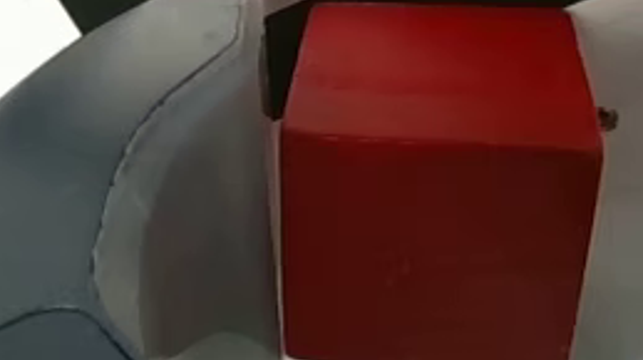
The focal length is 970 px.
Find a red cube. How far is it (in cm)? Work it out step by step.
Pixel: (438, 199)
Endpoints: (282, 184), (597, 195)
Size in pixels = √((597 - 282)² + (195 - 184)²) = 315 px
Physical size ≈ 3.8 cm
Depth = focal length · physical size / size in pixels = 970 · 3.8 / 315 = 11.7 cm
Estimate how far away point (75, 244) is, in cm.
8.1
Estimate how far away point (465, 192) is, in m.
0.120
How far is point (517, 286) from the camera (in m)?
0.124
